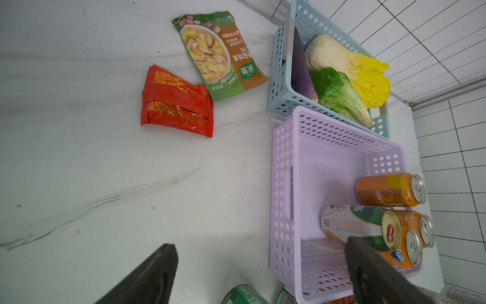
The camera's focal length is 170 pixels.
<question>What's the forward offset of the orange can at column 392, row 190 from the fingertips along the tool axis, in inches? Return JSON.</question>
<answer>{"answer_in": 8.1}</answer>
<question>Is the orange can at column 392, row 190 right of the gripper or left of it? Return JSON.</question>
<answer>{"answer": "right"}</answer>
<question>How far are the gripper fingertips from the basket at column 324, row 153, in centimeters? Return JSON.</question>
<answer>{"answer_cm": 34.7}</answer>
